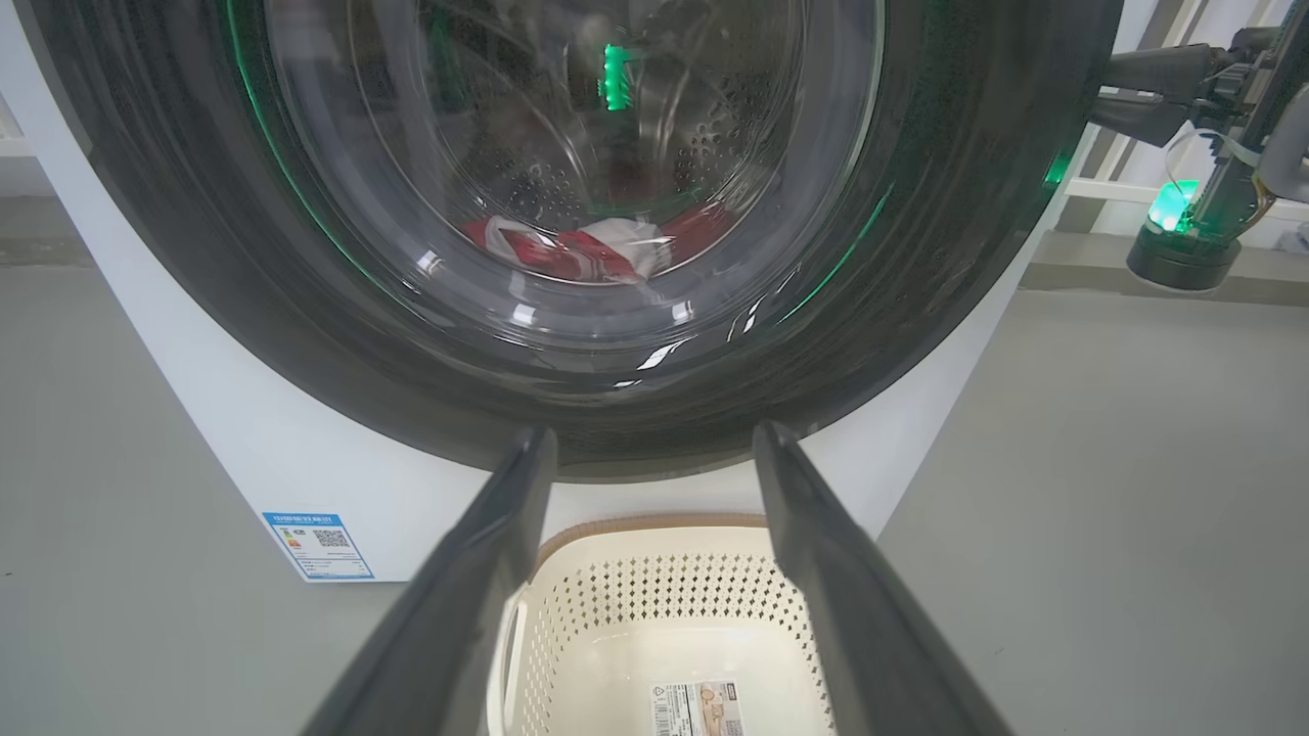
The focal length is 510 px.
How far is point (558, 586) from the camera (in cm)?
45.1
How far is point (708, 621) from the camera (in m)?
0.517
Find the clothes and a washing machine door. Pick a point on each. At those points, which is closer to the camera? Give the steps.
Clothes: pixel (573, 250), depth ~ 38.9 cm
Washing machine door: pixel (920, 257), depth ~ 28.5 cm
Depths: 28.5 < 38.9
Answer: washing machine door
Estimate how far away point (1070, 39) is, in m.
0.214
